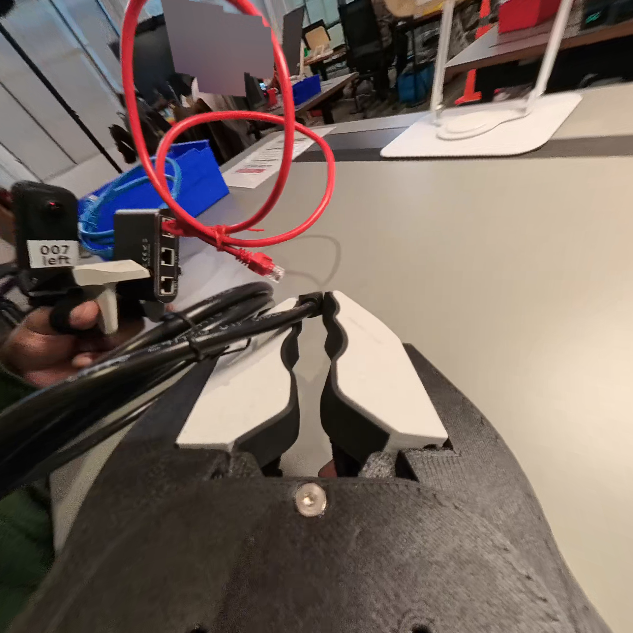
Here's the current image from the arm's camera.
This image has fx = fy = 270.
Tell me the distance from the camera to pixel x=37, y=7. -> 4.12 meters
Tell me the distance from the camera to pixel x=299, y=365. -> 0.23 meters
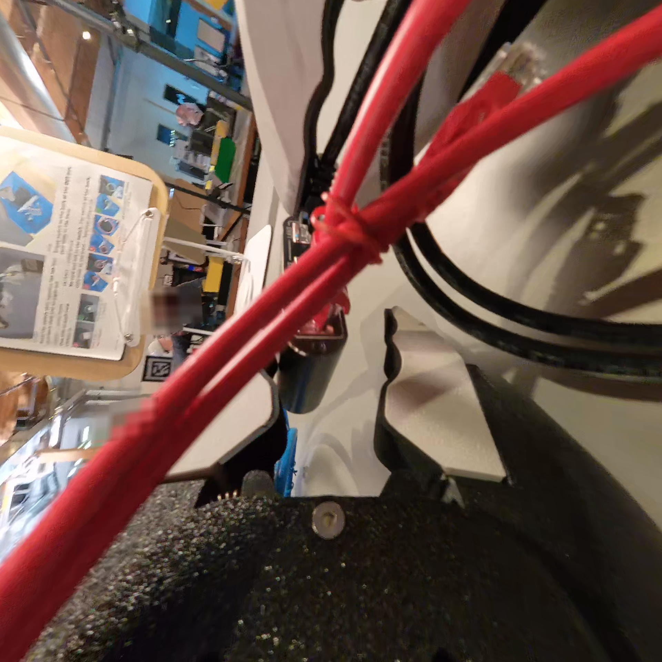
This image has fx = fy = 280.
Tell me the distance from the camera to pixel x=73, y=52. -> 4.61 meters
Tell me the distance from the camera to pixel x=524, y=240. -> 0.11 meters
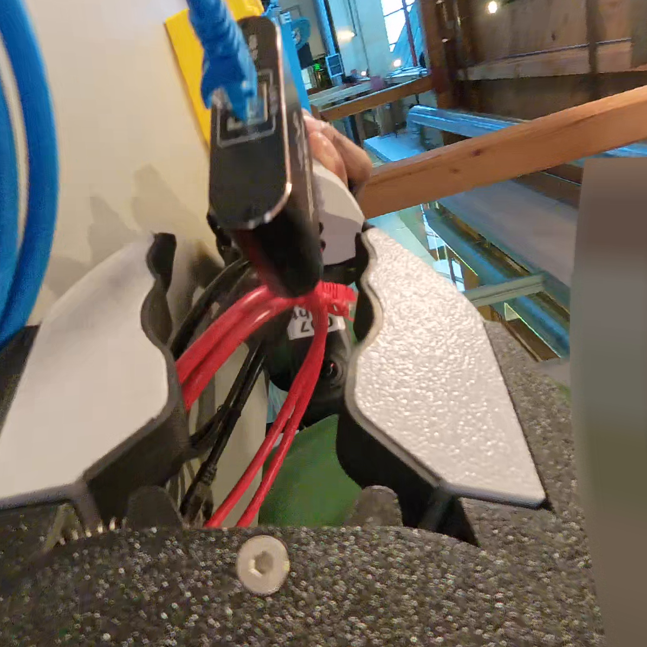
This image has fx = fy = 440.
Tell me the distance from the camera to pixel x=360, y=445. -> 0.08 meters
Tell me the distance from the camera to pixel x=484, y=218. -> 4.60 meters
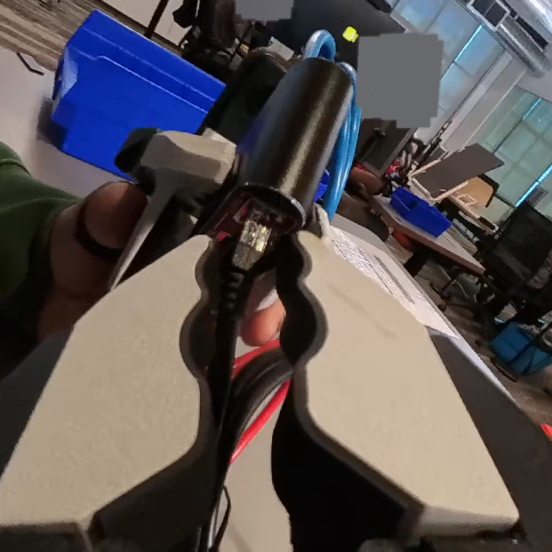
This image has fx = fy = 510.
Tell me the distance from the camera to pixel x=532, y=530. -> 0.06 meters
Tell me the distance from the camera to pixel x=206, y=484. -> 0.08 meters
